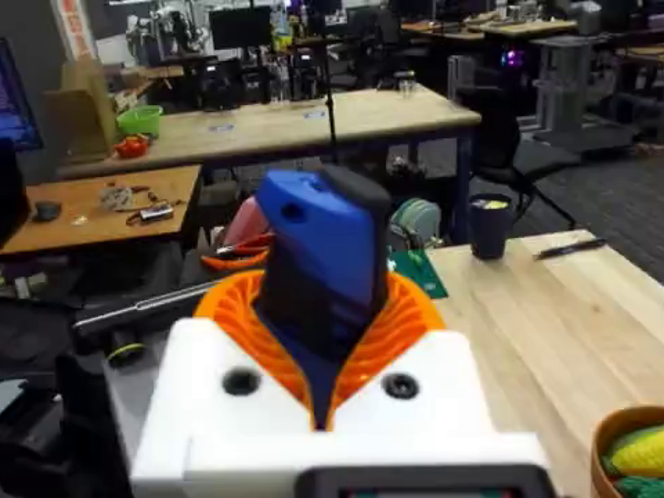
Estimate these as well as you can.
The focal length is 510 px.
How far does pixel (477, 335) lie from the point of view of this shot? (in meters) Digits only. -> 0.729
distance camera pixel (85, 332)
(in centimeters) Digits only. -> 19.3
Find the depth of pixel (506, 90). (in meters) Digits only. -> 2.205
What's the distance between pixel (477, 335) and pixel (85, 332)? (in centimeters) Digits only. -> 62.2
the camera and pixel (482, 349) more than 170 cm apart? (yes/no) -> No.
